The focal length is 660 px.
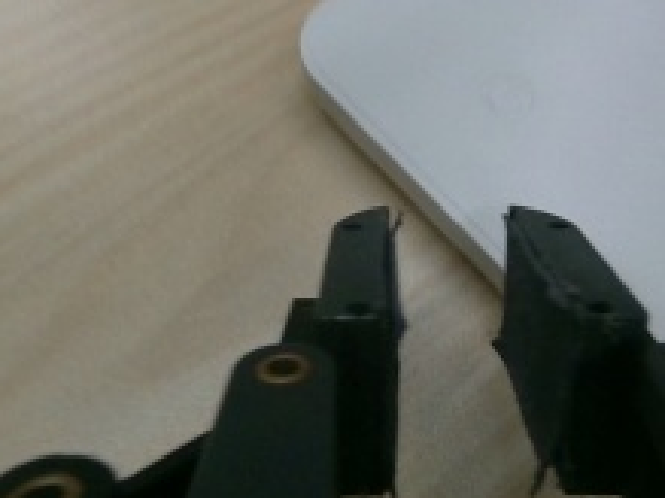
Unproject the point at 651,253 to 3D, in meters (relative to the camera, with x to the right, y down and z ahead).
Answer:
(0.055, 0.001, 0.110)

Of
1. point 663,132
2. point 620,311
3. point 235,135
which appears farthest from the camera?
point 235,135

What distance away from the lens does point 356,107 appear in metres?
0.128

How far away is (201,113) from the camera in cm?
14.5

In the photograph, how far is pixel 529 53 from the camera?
5.10 inches

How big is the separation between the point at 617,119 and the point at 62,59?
12.2 cm

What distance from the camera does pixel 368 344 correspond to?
0.076 metres

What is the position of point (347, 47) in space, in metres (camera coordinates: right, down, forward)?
(0.003, -0.042, 0.134)

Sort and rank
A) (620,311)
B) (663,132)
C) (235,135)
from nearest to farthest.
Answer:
(620,311) < (663,132) < (235,135)

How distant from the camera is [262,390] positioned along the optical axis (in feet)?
0.222

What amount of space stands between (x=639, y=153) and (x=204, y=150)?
8.7 cm

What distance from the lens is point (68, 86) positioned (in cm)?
15.0

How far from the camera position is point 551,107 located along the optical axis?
124mm

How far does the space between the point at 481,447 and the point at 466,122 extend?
5.9 centimetres

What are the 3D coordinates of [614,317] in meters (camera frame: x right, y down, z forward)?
(0.031, 0.007, 0.069)

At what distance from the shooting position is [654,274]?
0.108 metres

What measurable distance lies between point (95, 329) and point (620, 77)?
0.366 ft

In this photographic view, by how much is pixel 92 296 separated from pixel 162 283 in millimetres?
13

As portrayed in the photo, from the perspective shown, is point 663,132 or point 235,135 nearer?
point 663,132

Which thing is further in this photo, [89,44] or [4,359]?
[89,44]

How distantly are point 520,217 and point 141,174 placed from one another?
0.082 m

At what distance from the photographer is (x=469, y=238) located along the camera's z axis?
11.6 centimetres

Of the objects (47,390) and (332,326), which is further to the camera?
(47,390)
